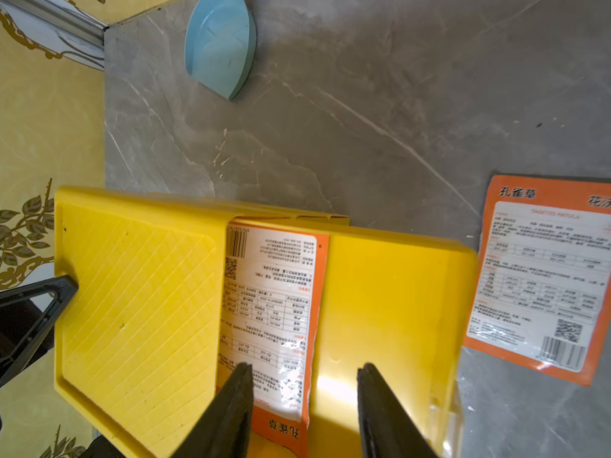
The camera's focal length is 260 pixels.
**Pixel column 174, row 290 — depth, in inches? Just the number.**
6.7

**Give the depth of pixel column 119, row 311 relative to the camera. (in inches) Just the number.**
7.9

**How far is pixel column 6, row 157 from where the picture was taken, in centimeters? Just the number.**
49.3

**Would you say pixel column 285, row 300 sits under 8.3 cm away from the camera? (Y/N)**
N

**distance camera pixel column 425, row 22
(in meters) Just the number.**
0.293

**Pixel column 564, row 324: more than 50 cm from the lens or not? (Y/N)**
N

